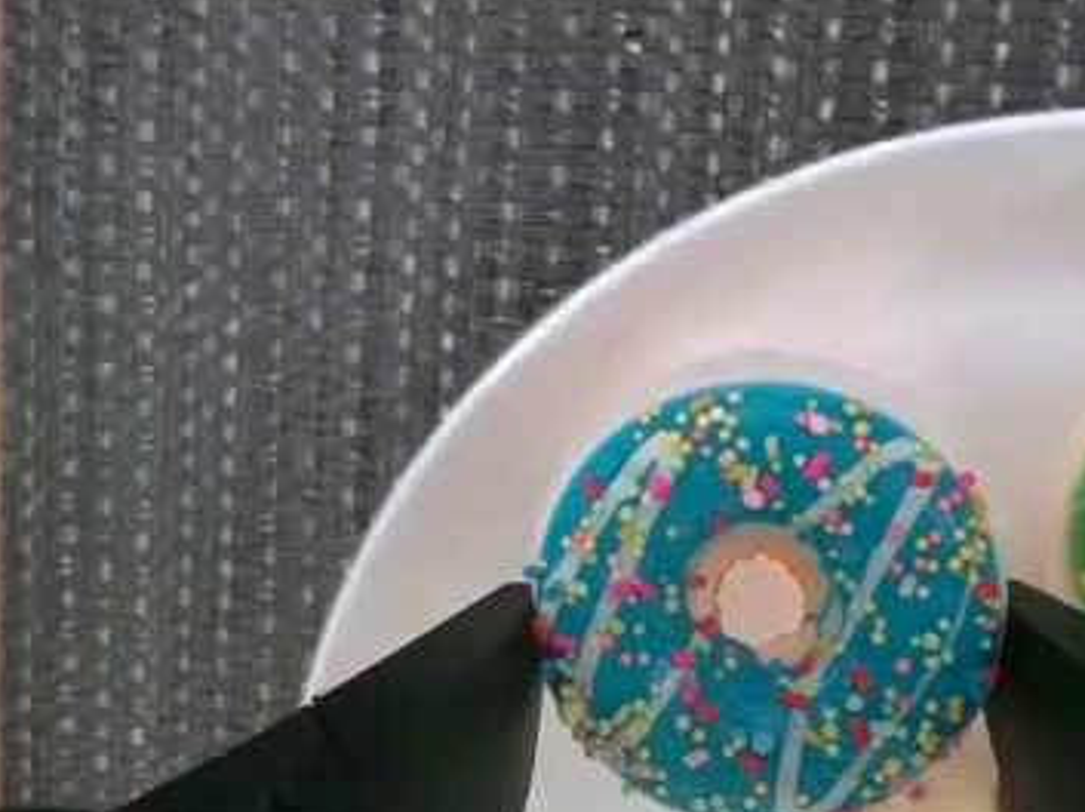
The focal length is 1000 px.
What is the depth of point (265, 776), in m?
0.064
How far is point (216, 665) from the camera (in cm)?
14.3
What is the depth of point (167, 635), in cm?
14.4
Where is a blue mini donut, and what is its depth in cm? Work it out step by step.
Pixel: (776, 736)
Edge pixels: (539, 604), (1003, 604)
Size in the image = 1003 - 539 = 464 px
True size ≈ 4.3 cm
Depth = focal length · true size / size in the image = 1000 · 4.3 / 464 = 9.3 cm
